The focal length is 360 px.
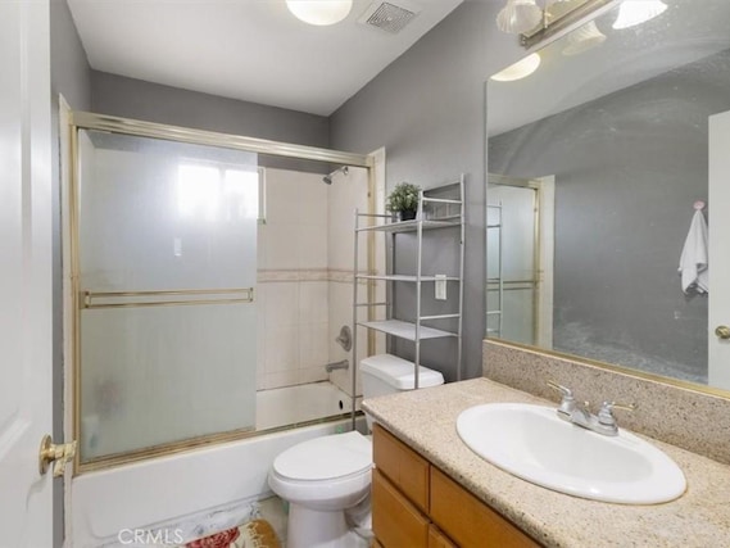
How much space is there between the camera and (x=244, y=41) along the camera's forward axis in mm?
1915

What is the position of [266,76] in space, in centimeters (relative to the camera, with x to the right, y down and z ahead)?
(-62, -124, 228)

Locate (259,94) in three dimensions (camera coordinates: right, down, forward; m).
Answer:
(-0.73, -1.24, 2.51)

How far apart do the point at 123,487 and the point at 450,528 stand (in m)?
1.60

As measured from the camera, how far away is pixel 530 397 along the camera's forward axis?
48.6 inches

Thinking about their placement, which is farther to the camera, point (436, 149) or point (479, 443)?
point (436, 149)

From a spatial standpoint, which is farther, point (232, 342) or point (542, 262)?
point (232, 342)

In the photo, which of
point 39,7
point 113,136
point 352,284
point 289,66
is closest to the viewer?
point 39,7

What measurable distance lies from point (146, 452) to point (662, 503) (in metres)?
2.04

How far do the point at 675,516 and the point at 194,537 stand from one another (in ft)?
6.28

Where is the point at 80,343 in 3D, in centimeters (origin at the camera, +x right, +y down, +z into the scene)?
(-133, 32, 168)

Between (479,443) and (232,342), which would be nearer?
(479,443)

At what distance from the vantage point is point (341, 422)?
2168mm

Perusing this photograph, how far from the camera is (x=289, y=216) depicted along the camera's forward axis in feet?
9.50

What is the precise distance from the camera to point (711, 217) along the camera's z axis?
89 centimetres

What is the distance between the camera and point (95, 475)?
1.63m

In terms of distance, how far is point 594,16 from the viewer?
44.4 inches

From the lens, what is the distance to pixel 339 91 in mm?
2480

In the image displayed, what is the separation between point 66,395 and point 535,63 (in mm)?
2324

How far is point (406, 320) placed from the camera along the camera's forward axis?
202 cm

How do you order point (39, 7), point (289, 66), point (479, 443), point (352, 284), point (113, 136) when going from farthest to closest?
point (352, 284) > point (289, 66) > point (113, 136) > point (479, 443) > point (39, 7)

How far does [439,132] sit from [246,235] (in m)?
1.17

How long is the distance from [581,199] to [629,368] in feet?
1.71
